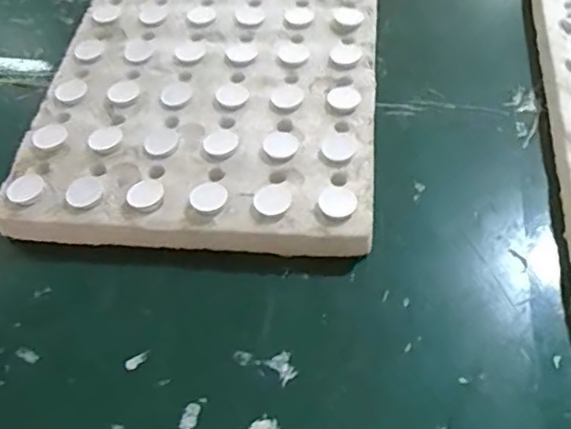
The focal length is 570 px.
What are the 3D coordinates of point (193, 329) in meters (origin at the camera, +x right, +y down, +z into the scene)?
(-0.082, 0.103, 0.513)

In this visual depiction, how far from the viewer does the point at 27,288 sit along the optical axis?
1.798 ft

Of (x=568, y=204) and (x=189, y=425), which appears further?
(x=568, y=204)

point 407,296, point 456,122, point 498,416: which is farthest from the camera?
point 456,122

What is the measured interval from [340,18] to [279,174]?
256 millimetres

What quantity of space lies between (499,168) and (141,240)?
37.5 cm

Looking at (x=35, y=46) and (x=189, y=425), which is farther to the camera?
(x=35, y=46)

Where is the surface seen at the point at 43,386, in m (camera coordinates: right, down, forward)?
(-0.208, 0.148, 0.494)

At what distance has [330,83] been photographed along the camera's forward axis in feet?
2.07

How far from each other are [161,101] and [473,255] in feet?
1.20

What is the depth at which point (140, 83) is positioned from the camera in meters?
0.64

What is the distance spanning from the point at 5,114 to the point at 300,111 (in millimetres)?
378

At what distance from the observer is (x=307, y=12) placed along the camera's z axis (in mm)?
711

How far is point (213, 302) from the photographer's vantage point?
0.53 meters

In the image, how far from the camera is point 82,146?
0.60 m

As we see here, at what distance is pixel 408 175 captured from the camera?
0.59m

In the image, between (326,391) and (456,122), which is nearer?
(326,391)

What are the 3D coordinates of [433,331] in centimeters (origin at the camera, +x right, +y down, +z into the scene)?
(13.0, 10.2, 49.2)

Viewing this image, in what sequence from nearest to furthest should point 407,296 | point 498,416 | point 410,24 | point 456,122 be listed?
point 498,416 → point 407,296 → point 456,122 → point 410,24

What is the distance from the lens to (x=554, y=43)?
65.0cm

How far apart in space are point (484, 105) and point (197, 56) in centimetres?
34.0

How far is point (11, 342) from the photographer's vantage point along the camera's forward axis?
0.52m

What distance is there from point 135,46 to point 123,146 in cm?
16.5
